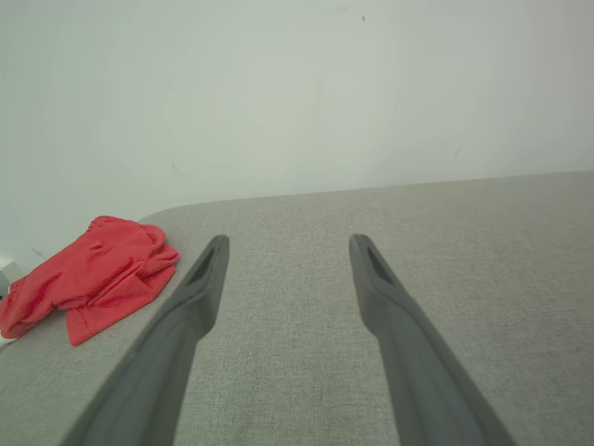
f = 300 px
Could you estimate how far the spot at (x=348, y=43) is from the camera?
Depth: 0.530 m.
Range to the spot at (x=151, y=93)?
Depth: 0.573 m.
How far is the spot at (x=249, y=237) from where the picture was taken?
About 0.368 m from the camera.
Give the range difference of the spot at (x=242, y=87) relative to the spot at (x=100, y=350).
Estimated 0.318 m.
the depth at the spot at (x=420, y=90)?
The depth is 0.560 m.
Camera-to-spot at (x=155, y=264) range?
Around 0.306 m.
